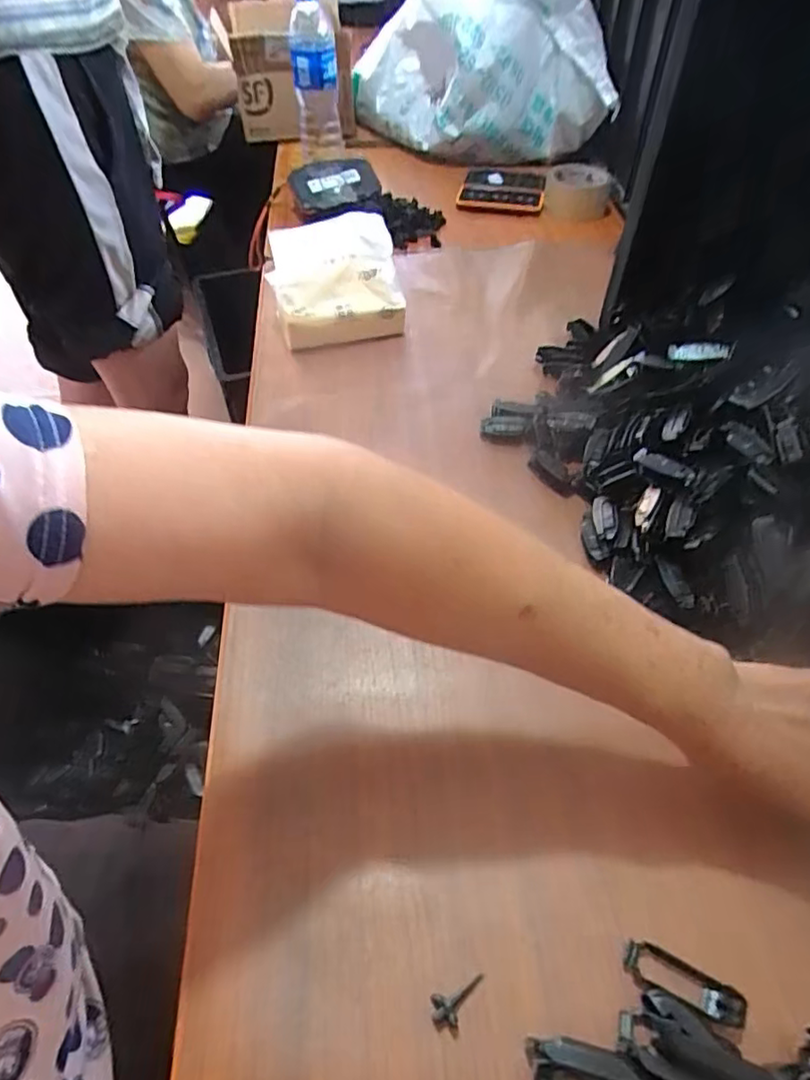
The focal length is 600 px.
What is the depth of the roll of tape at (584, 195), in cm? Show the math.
Endpoints: (544, 191), (616, 191)
Physical size ≈ 10.9 cm
Size in the image = 616 − 544 = 72 px
Distance from the camera = focal length × physical size / size in the image = 600 × 10.9 / 72 = 90.8 cm
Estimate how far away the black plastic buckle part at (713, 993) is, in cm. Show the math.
Endpoints: (623, 956), (746, 1018)
Physical size ≈ 6.9 cm
Size in the image = √((746 − 623)² + (1018 − 956)²) = 138 px
Distance from the camera = focal length × physical size / size in the image = 600 × 6.9 / 138 = 30.0 cm
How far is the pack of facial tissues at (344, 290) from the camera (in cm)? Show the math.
Endpoints: (320, 221), (348, 344)
Physical size ≈ 14.2 cm
Size in the image = √((348 − 320)² + (344 − 221)²) = 126 px
Distance from the camera = focal length × physical size / size in the image = 600 × 14.2 / 126 = 67.6 cm
